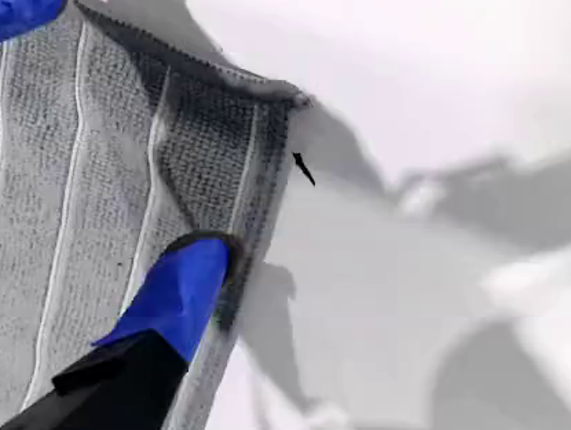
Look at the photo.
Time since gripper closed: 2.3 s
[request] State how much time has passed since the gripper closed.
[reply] It has been 2.3 seconds since the gripper closed.
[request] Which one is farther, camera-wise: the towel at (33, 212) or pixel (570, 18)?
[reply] the towel at (33, 212)
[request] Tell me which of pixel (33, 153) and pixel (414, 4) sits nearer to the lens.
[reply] pixel (414, 4)
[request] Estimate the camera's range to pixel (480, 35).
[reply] 4.6 inches
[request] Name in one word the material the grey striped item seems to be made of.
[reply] Fabric
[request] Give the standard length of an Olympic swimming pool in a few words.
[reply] 50 metres long
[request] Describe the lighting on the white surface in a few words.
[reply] Bright, with distinct shadows
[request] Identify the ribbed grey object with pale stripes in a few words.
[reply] A striped cloth or towel
